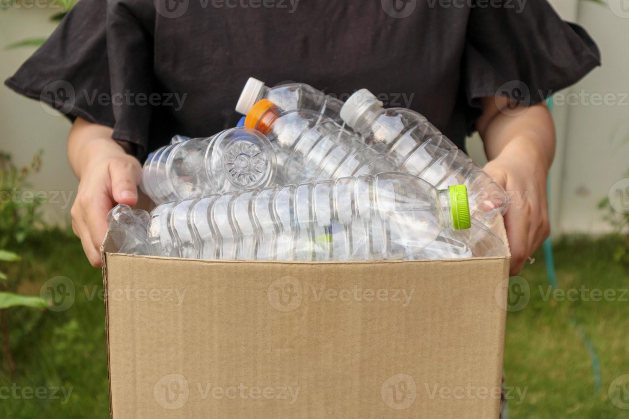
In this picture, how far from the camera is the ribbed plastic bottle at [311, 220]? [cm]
approximately 58 cm
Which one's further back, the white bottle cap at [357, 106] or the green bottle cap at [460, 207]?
the white bottle cap
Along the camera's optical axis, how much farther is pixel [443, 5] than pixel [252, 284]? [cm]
approximately 22 cm
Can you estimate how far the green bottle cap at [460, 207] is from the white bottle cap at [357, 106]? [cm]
approximately 16 cm
